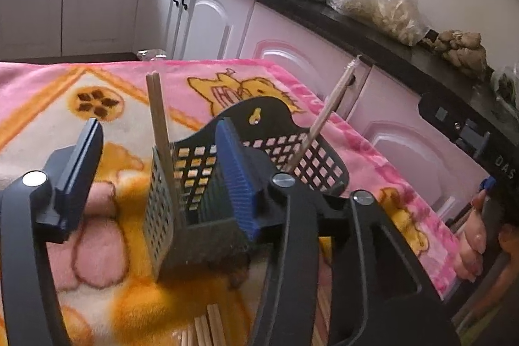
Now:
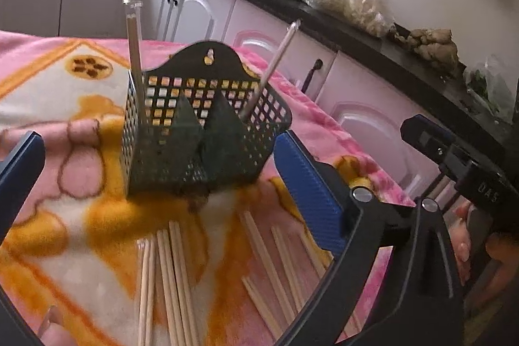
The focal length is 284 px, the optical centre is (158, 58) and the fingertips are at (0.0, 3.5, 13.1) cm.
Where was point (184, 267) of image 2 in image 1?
out of view
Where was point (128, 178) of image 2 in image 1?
[158, 263]
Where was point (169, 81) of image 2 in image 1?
[204, 150]
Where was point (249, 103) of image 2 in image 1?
[295, 156]
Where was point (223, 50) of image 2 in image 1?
[272, 104]
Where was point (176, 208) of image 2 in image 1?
[214, 287]
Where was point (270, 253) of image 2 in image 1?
[316, 323]
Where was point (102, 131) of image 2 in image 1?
[120, 198]
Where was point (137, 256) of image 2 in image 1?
out of view
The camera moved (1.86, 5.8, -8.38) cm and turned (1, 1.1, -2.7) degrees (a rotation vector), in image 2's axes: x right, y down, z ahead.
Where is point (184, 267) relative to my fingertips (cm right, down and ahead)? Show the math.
In image 1: out of view, so can't triangulate
Estimated depth ~ 21.4 cm
Right of the camera ~ 2.5 cm
Down from the camera ~ 19.8 cm
From the fingertips = (right, down, depth) - fingertips = (2.5, 19.8, 21.4) - (0.0, 3.5, 13.1) = (2.5, 16.3, 8.3) cm
Between the fingers? no
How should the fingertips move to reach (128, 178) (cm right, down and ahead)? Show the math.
In image 1: (158, 263)
Lens distortion: too large to triangulate
Estimated depth ~ 27.9 cm
Right of the camera ~ -3.2 cm
Down from the camera ~ 12.7 cm
From the fingertips = (right, down, depth) - fingertips = (-3.2, 12.7, 27.9) - (0.0, 3.5, 13.1) = (-3.2, 9.2, 14.8) cm
Between the fingers? no
